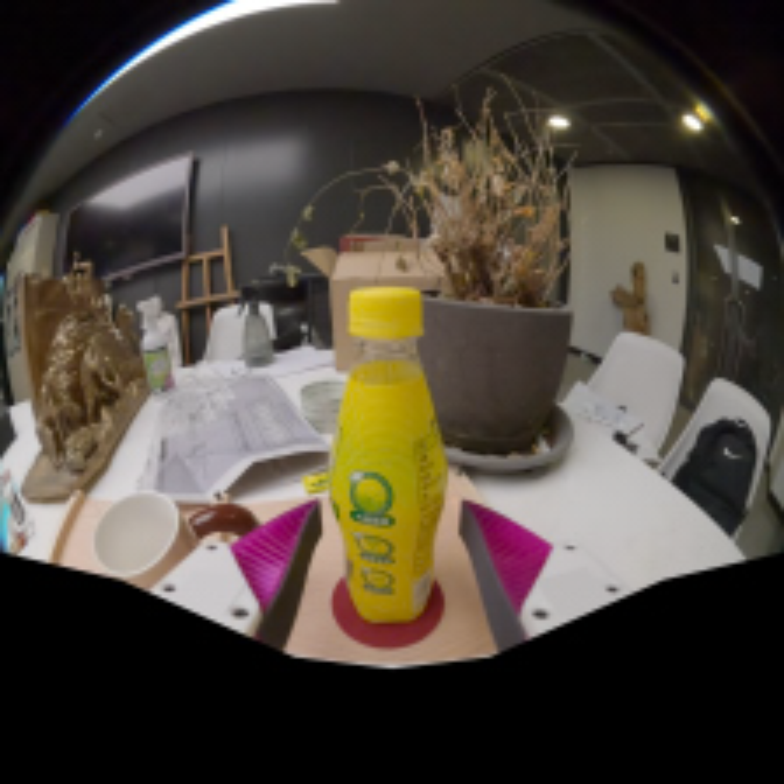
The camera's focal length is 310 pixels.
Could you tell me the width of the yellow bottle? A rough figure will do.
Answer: I'd put it at 0.05 m.
